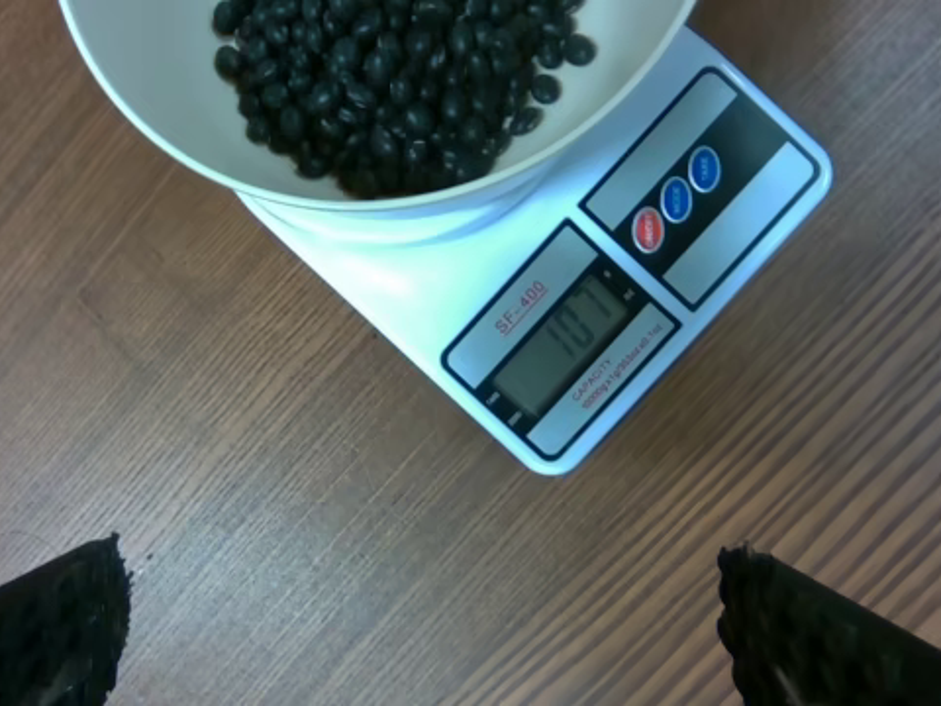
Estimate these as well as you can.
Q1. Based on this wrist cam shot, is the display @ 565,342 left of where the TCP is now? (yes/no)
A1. no

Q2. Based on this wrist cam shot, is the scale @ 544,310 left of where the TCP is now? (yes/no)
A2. no

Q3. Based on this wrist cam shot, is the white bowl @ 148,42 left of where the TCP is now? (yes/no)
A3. yes

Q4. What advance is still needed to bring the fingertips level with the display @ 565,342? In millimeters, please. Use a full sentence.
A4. Depth-wise, along the approach, the display @ 565,342 lies in front of the fingers by 132 mm.

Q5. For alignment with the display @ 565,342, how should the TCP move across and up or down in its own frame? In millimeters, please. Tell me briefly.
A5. You'd move 45 mm right and 22 mm down.

